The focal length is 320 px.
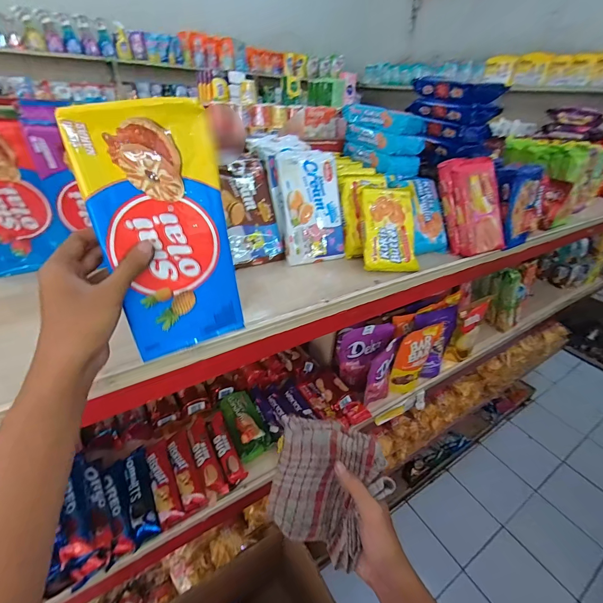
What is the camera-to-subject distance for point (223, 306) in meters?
0.360

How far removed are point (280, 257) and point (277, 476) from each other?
393 millimetres

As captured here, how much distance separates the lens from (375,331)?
2.717 ft

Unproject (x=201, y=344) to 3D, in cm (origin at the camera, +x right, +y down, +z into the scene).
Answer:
(-13.2, 5.7, 42.1)

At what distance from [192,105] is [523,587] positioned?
6.285ft

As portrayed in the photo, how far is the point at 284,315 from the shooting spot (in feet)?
1.566

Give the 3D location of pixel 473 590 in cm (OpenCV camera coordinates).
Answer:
(68.1, 114.0, 126.3)

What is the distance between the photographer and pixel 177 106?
0.898ft

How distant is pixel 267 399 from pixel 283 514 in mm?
467

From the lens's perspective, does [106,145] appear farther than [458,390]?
No

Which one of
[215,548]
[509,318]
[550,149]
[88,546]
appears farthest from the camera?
[509,318]

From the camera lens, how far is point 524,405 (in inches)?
79.19

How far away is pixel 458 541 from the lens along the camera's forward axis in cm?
138.7

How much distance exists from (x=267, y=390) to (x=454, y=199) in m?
0.642

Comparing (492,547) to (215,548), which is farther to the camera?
(492,547)

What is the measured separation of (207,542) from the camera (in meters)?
0.766

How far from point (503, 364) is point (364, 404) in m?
0.759

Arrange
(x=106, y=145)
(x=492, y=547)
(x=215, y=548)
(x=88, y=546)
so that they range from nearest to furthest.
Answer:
(x=106, y=145), (x=88, y=546), (x=215, y=548), (x=492, y=547)

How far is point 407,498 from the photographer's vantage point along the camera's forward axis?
1490 millimetres

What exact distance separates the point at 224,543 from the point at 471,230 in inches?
36.17

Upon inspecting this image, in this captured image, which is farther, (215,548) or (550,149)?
(550,149)

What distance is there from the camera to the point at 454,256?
0.727 m

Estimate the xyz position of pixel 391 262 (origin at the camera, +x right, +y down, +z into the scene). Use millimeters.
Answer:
(171, -75, 609)
